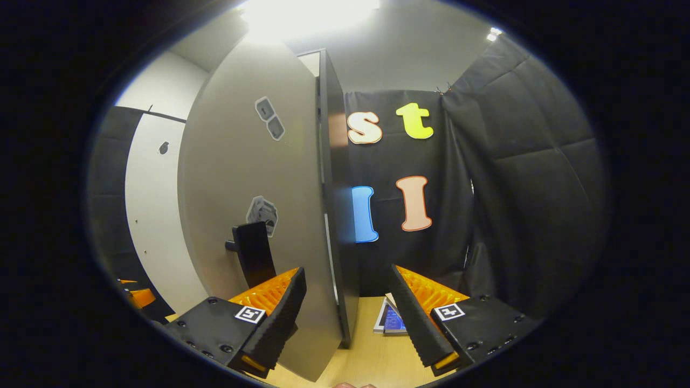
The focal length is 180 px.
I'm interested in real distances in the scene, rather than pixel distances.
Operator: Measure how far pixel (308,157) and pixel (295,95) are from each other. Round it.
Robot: 5 in
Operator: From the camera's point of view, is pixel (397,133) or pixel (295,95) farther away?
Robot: Pixel (397,133)
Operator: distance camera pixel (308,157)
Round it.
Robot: 10 in
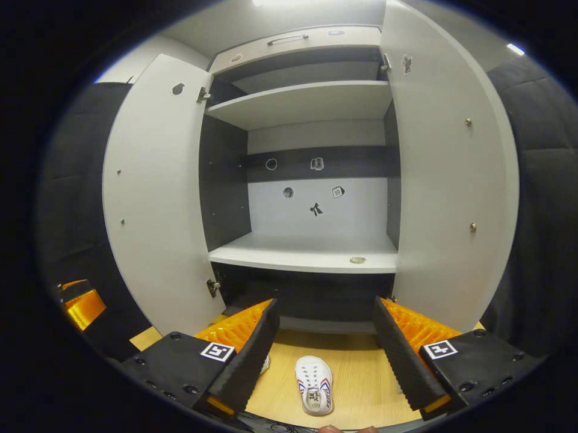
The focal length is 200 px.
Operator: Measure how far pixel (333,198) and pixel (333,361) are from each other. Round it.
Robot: 22 in
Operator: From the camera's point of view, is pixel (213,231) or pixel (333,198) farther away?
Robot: Pixel (333,198)
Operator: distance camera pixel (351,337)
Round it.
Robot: 18 in
